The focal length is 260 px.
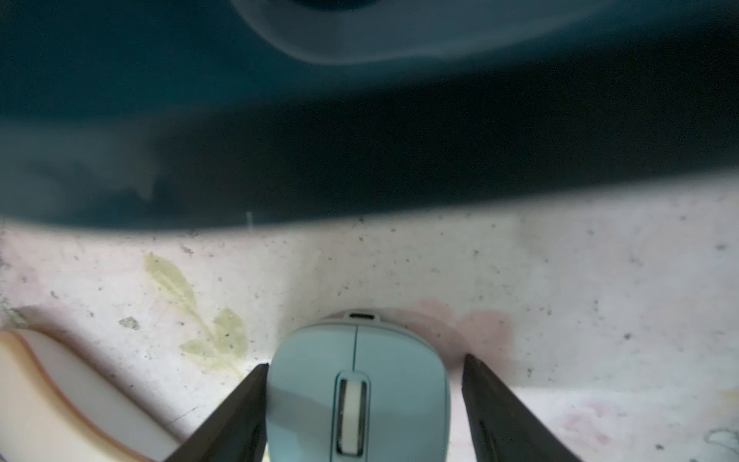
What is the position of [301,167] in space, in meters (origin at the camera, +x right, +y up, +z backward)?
(-0.020, 0.017, -0.079)

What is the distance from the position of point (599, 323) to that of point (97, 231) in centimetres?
17.8

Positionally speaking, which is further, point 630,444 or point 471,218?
point 630,444

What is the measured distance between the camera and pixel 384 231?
3.25 inches

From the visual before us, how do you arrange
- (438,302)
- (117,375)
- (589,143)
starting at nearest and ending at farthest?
(589,143) < (438,302) < (117,375)

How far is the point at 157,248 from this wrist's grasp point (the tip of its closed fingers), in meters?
0.09

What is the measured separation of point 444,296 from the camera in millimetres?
88

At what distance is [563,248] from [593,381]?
5.2 centimetres

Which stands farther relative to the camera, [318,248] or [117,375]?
[117,375]

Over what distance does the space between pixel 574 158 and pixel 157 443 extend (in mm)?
191

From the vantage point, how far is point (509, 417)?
0.07 m

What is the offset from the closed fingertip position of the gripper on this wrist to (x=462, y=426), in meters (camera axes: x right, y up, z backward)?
(0.039, -0.026, -0.011)

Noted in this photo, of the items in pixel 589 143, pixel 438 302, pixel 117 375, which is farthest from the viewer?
pixel 117 375

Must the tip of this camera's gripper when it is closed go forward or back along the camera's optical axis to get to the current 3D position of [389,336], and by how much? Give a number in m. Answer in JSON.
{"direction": "back", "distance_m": 0.020}

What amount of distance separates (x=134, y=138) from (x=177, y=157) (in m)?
0.01

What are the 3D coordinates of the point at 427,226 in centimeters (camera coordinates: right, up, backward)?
(1.9, 0.0, -8.0)

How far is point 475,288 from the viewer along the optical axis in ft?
0.28

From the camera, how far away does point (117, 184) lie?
0.09 meters

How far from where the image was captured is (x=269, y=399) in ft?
0.26

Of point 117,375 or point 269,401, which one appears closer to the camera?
point 269,401

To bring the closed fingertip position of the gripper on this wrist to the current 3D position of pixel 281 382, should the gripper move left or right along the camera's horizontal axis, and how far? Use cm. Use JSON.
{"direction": "left", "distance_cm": 2.6}

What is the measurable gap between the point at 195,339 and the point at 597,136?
15.3 cm

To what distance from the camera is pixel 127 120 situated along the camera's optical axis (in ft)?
0.26

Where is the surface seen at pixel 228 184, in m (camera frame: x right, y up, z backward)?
(-0.044, 0.013, -0.084)

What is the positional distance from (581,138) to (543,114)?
12 millimetres

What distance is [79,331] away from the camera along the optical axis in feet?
0.38

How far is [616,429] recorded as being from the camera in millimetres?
97
